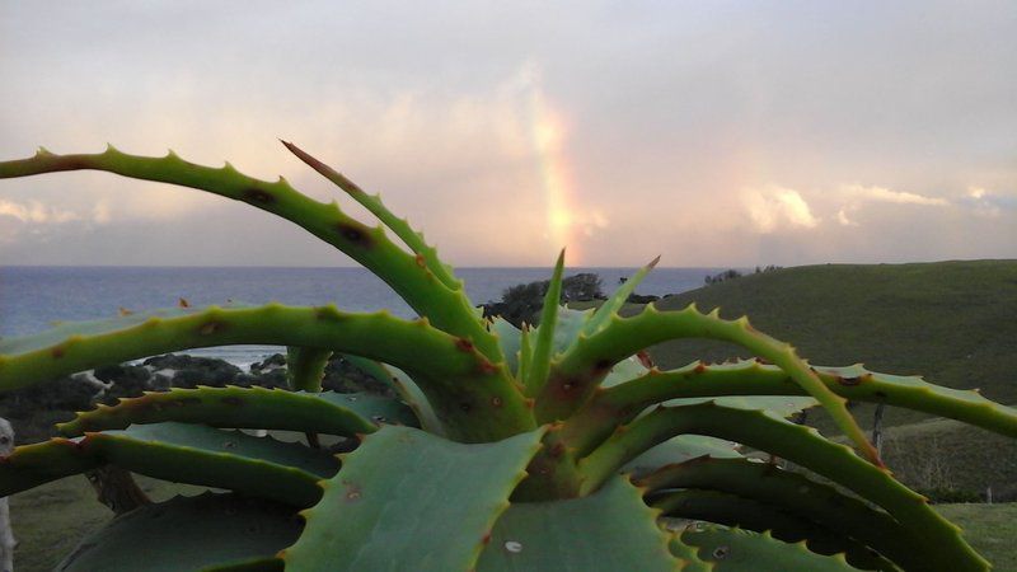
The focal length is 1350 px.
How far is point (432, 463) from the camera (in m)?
1.166
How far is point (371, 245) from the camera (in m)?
1.178
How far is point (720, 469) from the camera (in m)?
1.223
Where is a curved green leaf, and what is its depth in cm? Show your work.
Position in the image: (248, 412)
Endpoints: (57, 425), (411, 412)
Apparent size = sqrt((411 - 57)^2 + (425 - 412)^2) = 354 px
True size ≈ 32.0 cm
Distance = focal length * true size / apparent size = 1350 * 32.0 / 354 = 122.0 cm
